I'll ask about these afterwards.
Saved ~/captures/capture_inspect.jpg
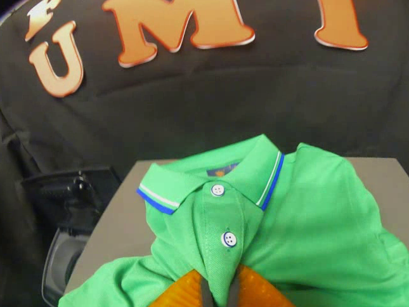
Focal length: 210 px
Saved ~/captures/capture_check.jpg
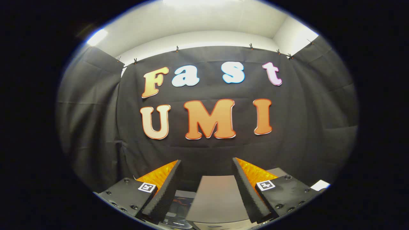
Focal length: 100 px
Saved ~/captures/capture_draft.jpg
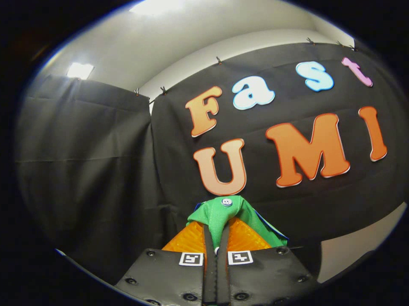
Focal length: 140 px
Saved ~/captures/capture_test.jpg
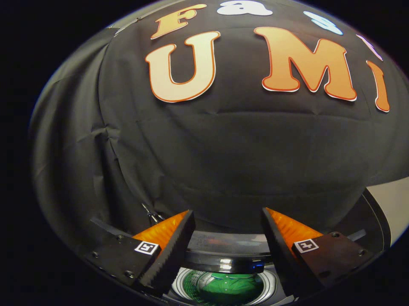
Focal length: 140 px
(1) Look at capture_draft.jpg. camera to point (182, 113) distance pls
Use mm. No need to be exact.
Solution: 1019mm, roughly.
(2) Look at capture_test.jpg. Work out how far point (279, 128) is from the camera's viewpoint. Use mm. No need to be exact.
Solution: 407mm.
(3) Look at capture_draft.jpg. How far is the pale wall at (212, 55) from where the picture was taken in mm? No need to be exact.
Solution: About 944mm from the camera.
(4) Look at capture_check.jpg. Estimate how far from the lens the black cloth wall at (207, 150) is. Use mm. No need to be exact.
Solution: 758mm or so.
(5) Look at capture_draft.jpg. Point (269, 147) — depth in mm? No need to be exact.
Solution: Close to 626mm.
